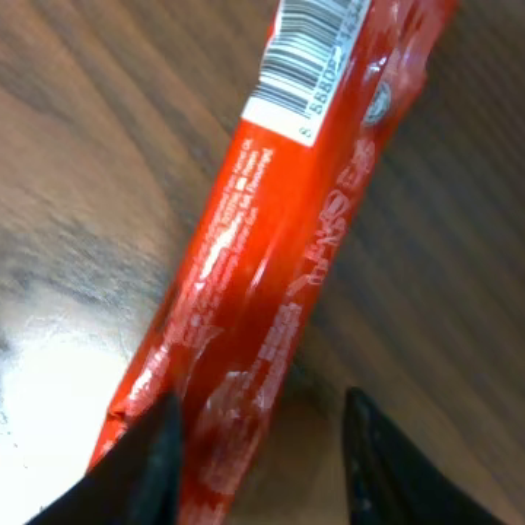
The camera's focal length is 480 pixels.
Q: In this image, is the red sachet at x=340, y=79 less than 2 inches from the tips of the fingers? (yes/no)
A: No
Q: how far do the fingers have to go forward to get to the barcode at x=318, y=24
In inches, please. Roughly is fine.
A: 1 inch
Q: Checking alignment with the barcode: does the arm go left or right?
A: Right
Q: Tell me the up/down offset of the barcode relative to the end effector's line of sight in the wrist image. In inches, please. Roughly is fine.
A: 3 inches up
